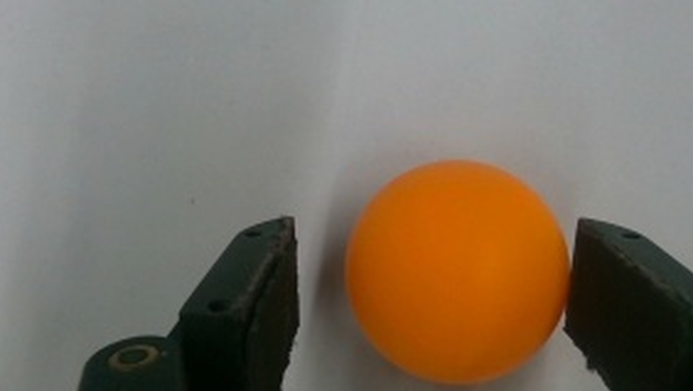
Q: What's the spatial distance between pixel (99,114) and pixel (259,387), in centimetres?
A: I'd say 9.6 centimetres.
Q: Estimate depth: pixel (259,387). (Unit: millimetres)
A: Around 73 millimetres.
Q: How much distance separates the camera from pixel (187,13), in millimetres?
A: 139 millimetres from the camera.
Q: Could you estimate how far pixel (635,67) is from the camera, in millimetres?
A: About 123 millimetres from the camera.
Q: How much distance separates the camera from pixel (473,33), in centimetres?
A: 12.9 centimetres or so.
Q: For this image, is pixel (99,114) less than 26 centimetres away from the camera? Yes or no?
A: yes
